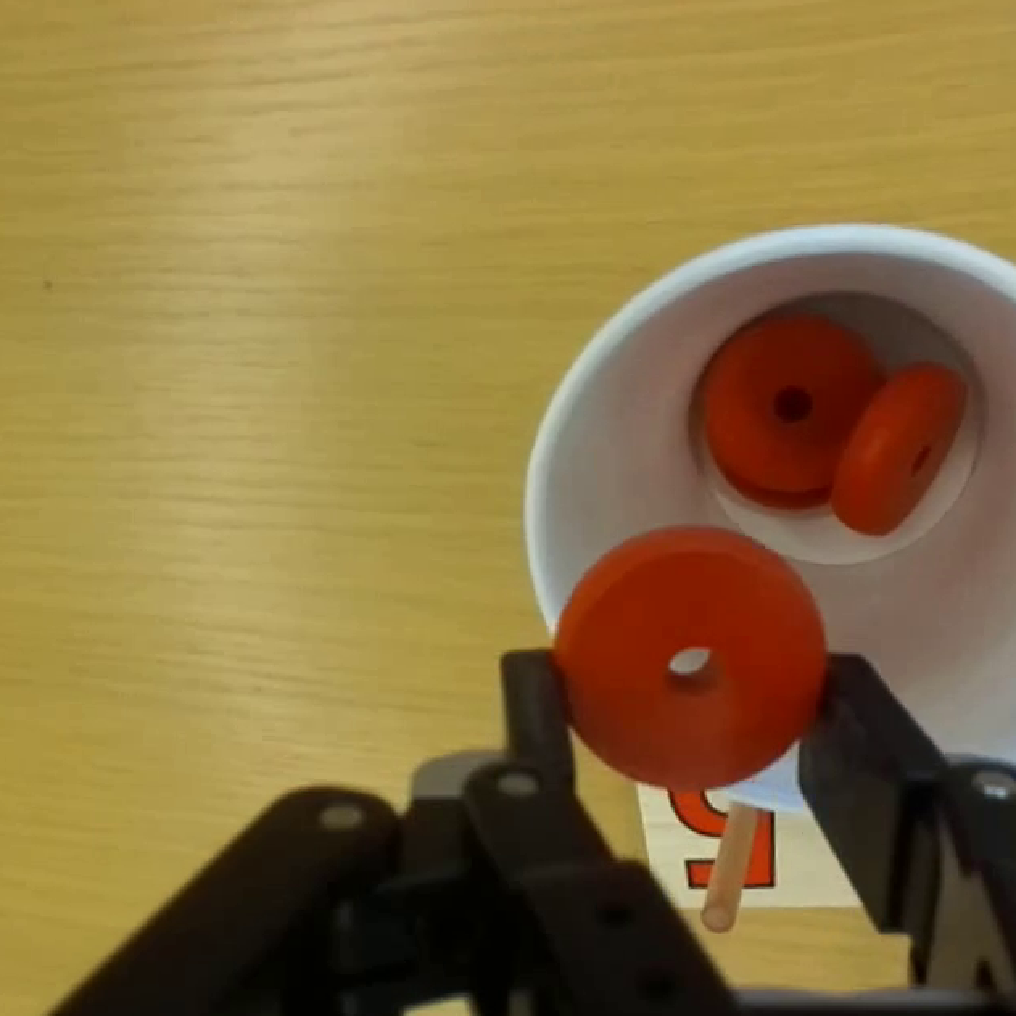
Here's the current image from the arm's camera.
Operator: Could you estimate how far the red-orange disc at (908, 427) is from the camera? Give it in m. Tell me briefly.
Robot: The camera sees the red-orange disc at (908, 427) at a depth of 0.230 m.
Operator: Quick question, how long is the red-orange disc at (908, 427)? Give it in m. Tell me briefly.
Robot: The real-world length of the red-orange disc at (908, 427) comes to approximately 0.035 m.
